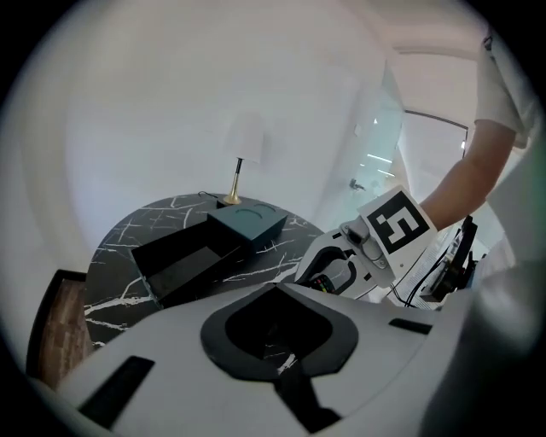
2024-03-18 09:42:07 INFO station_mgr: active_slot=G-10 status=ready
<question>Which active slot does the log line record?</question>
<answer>G-10</answer>
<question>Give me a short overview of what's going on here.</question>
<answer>A round table stands against a pale wall, with an open box and a small lamp on it. On the right, a person's arm is next to a white device carrying a black-and-white square marker. Part of a pale gripper or device fills the foreground, and there is a glass door behind.</answer>
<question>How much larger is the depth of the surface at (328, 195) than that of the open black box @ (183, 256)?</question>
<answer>about 75.7 cm</answer>
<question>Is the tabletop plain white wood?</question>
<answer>No, it's black with white marble-like veins.</answer>
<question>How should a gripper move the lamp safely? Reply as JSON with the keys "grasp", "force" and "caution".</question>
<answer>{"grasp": "hold it by the stem", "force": "gentle", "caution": "keep it upright and avoid squeezing the shade"}</answer>
